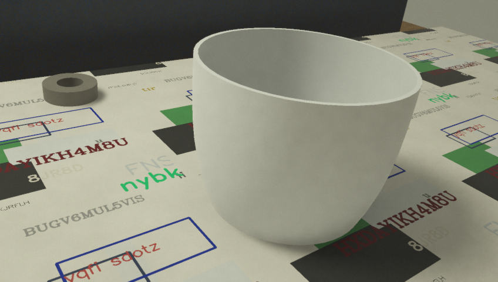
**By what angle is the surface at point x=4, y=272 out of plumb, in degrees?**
90°.

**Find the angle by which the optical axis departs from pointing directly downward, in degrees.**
62°.

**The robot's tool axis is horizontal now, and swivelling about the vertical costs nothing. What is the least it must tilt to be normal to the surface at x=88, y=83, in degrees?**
90°.

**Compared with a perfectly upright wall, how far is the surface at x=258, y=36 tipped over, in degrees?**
0°.

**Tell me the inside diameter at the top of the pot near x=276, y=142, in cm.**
17.9 centimetres.

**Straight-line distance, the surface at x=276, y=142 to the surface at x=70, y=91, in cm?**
34.5 centimetres.

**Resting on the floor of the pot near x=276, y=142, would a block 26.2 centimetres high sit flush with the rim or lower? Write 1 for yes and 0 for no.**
0

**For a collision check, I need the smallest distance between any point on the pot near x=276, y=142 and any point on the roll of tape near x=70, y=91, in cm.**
20.4 centimetres.

